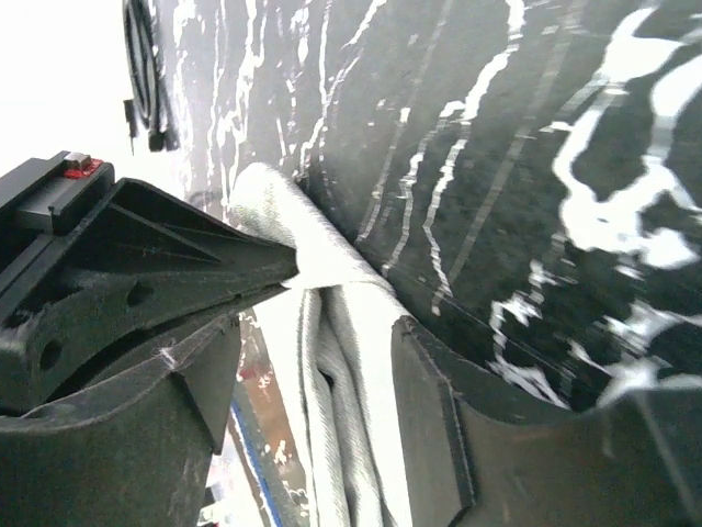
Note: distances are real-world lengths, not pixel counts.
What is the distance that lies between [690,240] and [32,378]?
0.139 m

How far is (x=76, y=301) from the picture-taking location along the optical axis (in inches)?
4.73

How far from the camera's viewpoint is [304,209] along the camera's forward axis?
0.186 metres

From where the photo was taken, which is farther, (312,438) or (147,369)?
(312,438)

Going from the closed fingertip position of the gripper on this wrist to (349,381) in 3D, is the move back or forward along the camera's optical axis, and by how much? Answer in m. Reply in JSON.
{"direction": "forward", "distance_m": 0.032}

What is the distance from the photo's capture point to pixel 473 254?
0.418 feet

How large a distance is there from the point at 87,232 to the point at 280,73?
107 millimetres

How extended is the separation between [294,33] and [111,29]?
48.2 centimetres

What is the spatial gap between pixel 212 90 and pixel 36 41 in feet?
1.230

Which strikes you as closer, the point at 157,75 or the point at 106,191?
the point at 106,191

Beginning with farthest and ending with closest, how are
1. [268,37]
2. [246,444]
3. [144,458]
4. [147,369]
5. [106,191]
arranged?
[246,444], [268,37], [106,191], [147,369], [144,458]

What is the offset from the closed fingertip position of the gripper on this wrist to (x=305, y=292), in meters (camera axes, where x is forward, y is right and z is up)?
(0.040, -0.006, 0.008)

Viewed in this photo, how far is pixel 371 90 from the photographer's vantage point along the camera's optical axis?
0.499 ft

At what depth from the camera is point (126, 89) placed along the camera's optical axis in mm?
612

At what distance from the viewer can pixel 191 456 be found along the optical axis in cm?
10.1

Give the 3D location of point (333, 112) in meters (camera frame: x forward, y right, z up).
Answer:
(0.175, -0.006, 0.055)

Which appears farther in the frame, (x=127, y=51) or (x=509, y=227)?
(x=127, y=51)

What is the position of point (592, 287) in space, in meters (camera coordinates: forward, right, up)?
(0.099, 0.050, -0.005)

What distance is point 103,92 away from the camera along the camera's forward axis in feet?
1.968

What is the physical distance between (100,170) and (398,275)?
0.378 feet

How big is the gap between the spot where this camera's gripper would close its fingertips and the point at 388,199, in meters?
0.047

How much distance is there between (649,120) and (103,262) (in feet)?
0.515

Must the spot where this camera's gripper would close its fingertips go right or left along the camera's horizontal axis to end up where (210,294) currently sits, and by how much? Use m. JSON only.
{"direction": "left", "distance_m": 0.037}

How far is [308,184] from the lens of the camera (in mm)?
205

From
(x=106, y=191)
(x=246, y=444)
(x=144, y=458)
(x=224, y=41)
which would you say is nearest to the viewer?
(x=144, y=458)

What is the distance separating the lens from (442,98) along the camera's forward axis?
0.125 m

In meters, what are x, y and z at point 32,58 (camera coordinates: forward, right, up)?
(0.532, -0.366, 0.235)
